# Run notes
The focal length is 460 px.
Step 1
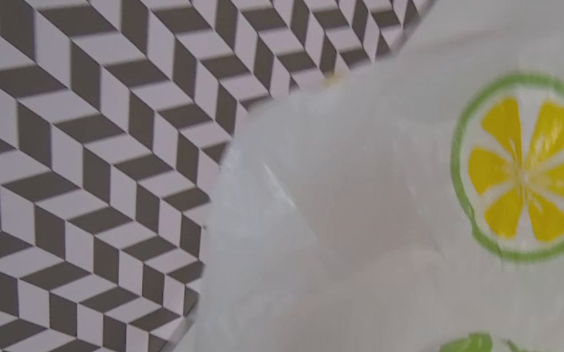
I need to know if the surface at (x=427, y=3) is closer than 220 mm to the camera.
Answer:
No
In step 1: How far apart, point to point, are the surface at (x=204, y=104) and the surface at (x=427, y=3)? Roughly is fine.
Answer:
Approx. 236 mm
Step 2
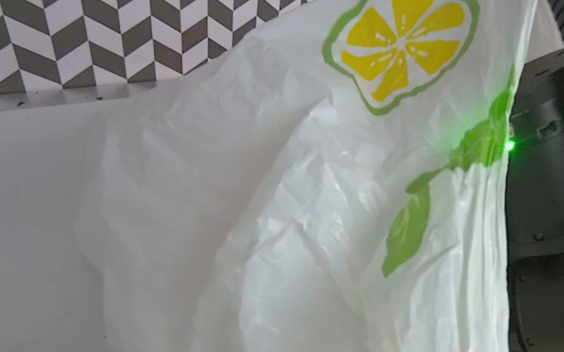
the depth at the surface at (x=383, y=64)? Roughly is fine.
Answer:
Approx. 149 mm
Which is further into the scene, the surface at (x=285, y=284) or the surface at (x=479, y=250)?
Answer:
The surface at (x=285, y=284)
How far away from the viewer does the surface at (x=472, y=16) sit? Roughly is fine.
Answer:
Approx. 134 mm
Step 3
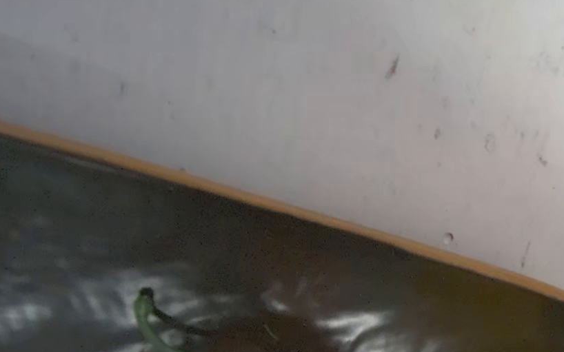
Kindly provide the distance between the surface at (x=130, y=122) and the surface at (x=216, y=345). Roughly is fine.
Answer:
Approx. 53 mm
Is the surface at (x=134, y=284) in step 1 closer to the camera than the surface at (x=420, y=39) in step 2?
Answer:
No
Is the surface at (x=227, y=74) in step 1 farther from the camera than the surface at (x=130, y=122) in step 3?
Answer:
Yes
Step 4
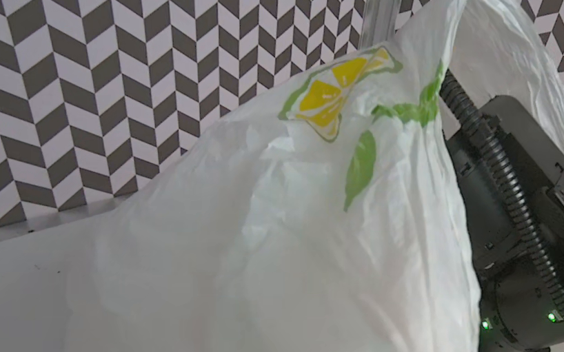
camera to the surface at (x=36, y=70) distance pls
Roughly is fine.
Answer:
Approx. 496 mm
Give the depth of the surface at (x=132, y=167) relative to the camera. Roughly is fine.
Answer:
Approx. 575 mm
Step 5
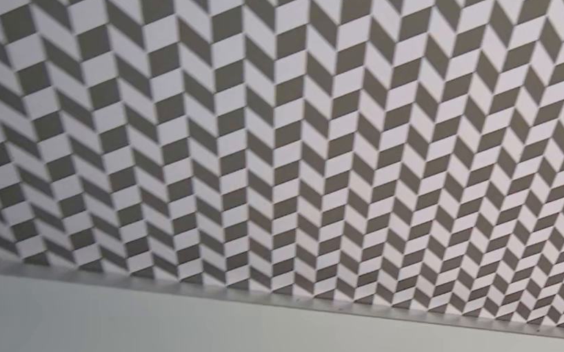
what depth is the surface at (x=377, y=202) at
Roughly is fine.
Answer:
Approx. 513 mm
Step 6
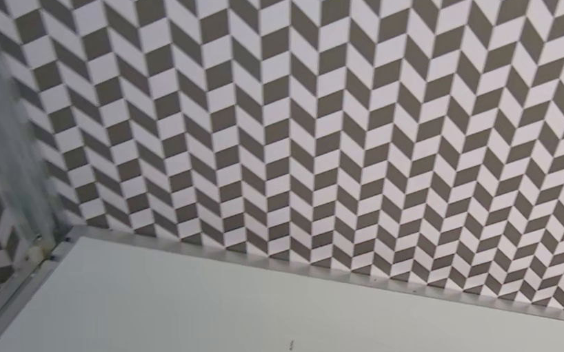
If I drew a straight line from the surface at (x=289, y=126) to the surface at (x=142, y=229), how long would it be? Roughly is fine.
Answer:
Approx. 231 mm
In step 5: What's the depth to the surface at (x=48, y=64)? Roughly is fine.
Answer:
Approx. 508 mm
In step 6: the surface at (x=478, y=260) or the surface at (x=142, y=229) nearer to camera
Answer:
The surface at (x=478, y=260)
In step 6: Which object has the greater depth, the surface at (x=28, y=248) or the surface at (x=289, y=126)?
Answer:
The surface at (x=28, y=248)
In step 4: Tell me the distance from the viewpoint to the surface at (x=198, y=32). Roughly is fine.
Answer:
Approx. 565 mm
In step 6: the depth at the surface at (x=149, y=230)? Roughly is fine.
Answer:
Approx. 634 mm
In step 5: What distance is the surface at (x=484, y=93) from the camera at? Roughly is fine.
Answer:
Approx. 437 mm
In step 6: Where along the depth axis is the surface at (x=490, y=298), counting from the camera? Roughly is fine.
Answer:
Approx. 551 mm
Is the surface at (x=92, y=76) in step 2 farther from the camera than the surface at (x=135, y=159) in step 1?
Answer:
Yes
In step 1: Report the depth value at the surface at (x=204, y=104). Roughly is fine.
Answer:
Approx. 434 mm
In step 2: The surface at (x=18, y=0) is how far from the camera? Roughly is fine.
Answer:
Approx. 458 mm
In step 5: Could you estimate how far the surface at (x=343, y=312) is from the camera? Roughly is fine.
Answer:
Approx. 571 mm
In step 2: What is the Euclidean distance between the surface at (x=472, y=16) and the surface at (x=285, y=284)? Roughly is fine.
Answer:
Approx. 88 mm
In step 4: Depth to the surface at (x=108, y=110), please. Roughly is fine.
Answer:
Approx. 540 mm
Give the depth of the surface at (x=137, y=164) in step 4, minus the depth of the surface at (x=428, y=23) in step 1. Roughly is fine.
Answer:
113 mm
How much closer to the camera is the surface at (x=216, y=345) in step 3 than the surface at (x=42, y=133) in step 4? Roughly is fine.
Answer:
386 mm
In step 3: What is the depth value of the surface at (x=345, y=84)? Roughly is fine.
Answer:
Approx. 135 mm
